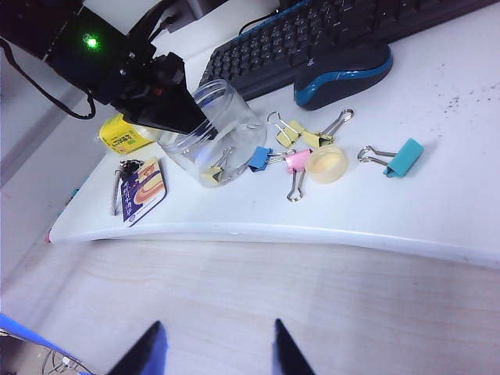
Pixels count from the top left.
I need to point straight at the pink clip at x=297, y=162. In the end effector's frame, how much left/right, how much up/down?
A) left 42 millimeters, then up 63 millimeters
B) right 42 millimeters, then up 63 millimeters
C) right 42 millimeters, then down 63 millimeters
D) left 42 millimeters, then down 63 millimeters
C
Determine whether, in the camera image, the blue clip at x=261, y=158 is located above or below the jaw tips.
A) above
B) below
A
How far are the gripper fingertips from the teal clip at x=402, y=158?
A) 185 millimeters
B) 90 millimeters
A
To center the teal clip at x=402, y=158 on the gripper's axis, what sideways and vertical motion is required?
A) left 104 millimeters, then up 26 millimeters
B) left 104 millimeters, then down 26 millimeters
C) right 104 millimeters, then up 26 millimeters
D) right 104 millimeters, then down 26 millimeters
D
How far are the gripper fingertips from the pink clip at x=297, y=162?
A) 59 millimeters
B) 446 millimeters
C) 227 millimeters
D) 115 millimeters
C
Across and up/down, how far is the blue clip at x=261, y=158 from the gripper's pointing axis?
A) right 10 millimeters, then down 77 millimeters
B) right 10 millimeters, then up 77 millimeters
A
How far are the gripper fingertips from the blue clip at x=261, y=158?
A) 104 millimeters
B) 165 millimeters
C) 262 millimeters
C
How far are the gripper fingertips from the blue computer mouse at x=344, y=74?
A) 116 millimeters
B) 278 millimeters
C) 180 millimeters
B
